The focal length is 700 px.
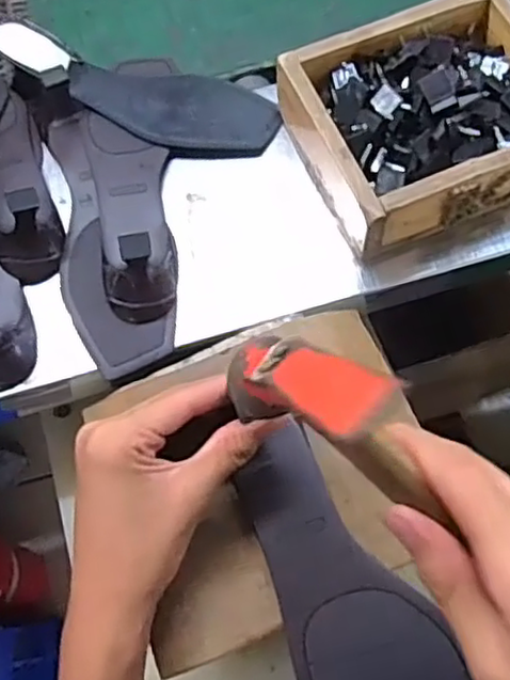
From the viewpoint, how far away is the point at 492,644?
9.83 inches

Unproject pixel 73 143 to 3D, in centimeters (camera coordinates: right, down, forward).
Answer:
(-14.0, -15.2, 52.2)

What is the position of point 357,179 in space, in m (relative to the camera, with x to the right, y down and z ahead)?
(0.066, -0.104, 0.440)

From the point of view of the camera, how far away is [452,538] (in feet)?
0.844

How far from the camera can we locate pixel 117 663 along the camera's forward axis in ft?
1.122

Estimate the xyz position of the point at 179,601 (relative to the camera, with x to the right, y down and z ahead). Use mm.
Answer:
(-40, 135, 387)

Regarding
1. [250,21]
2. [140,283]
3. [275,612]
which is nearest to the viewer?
[275,612]

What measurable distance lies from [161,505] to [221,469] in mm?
34

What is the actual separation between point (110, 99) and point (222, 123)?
91 millimetres

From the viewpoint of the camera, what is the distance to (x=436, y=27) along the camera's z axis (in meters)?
0.497

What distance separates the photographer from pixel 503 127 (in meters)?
0.468

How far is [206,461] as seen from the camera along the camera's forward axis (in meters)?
0.357

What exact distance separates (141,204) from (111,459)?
216 mm

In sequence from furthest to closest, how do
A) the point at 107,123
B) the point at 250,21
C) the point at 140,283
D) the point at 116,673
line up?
1. the point at 250,21
2. the point at 107,123
3. the point at 140,283
4. the point at 116,673

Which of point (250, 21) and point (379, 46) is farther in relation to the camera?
point (250, 21)

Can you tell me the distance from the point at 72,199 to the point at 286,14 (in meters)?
0.269

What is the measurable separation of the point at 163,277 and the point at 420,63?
0.786ft

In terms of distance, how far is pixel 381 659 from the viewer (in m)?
0.385

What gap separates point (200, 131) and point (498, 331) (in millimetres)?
656

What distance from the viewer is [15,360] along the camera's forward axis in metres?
0.461

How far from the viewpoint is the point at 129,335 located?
1.550 ft

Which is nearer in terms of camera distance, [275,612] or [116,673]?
[116,673]

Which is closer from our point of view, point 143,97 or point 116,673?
point 116,673
